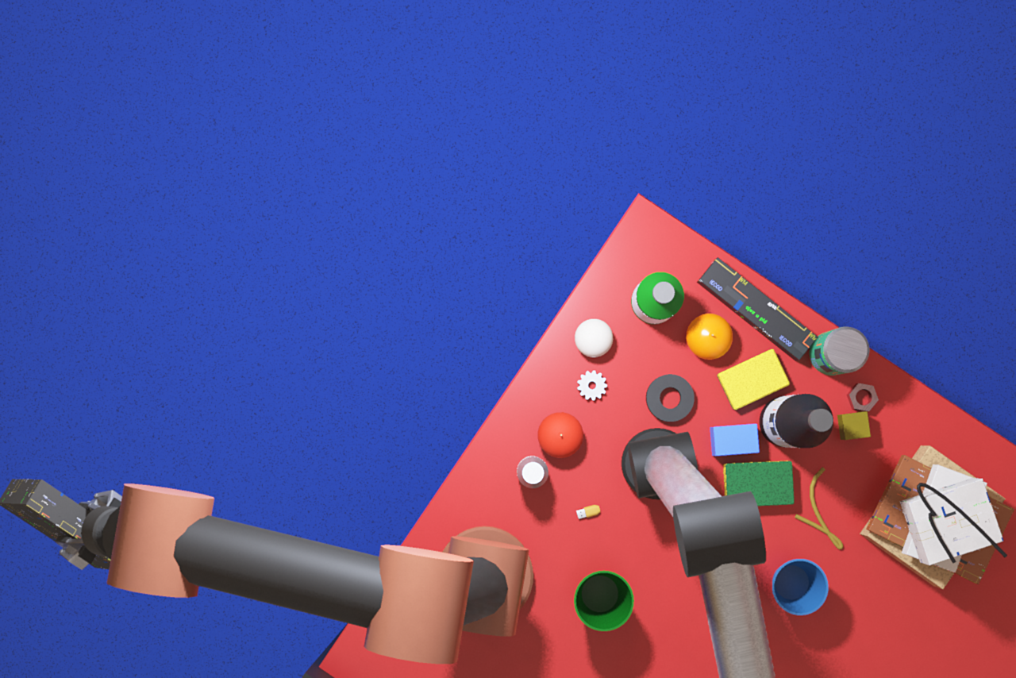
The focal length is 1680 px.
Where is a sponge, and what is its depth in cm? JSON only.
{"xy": [752, 379], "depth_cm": 250.3}
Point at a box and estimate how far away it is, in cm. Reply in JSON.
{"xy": [757, 309], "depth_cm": 249.5}
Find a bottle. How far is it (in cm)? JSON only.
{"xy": [532, 471], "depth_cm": 241.2}
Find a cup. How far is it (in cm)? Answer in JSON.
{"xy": [603, 600], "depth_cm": 250.6}
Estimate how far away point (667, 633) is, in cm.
250.7
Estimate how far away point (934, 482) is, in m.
2.408
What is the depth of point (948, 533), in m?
2.348
